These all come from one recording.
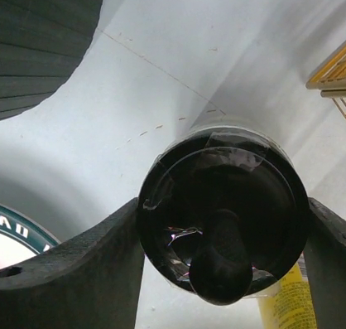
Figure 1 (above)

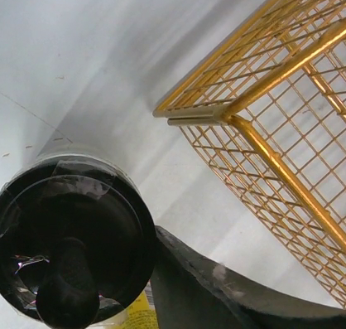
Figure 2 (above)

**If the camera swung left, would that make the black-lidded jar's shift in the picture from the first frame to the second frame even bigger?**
no

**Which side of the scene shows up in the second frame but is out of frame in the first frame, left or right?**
right

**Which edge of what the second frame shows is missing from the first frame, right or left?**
right

